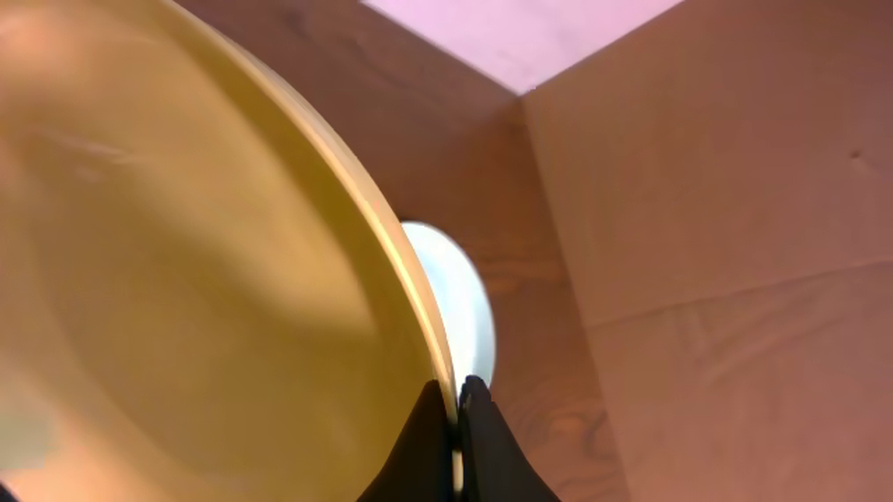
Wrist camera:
fingertips → the pale yellow plate located at [180, 279]: 3.1 inches
fingertips → the mint plate located at [461, 307]: 14.7 inches
